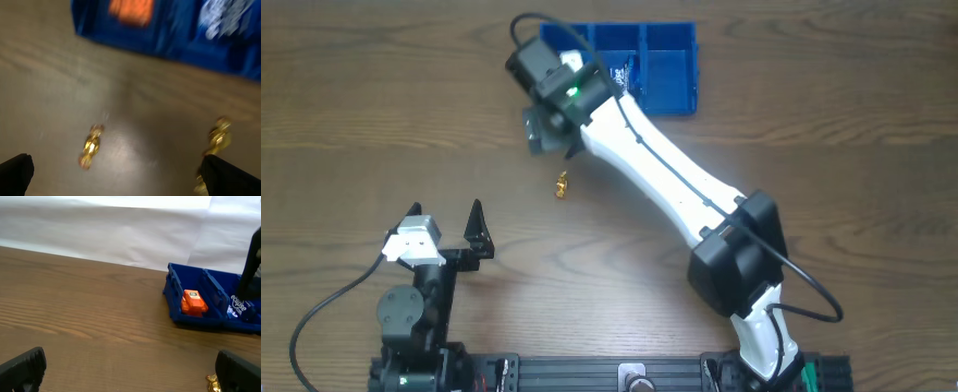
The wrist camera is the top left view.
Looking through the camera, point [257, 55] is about 20.5cm away.
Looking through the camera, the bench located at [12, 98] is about 23.7cm away.
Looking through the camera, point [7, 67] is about 23.5cm away.
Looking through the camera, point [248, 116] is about 25.5cm away.
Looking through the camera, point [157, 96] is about 24.7cm away.
